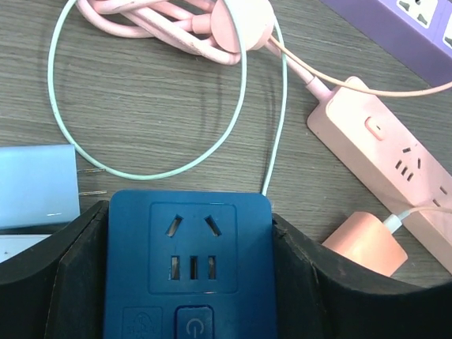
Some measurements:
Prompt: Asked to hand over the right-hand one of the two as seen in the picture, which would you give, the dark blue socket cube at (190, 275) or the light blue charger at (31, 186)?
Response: The dark blue socket cube.

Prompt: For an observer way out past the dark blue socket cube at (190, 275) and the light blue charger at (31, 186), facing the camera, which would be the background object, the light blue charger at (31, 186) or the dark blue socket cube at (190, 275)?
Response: The dark blue socket cube.

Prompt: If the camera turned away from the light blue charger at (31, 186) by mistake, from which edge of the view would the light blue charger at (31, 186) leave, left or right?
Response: Left.

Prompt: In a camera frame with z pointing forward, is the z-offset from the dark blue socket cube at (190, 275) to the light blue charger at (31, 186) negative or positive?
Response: Positive.

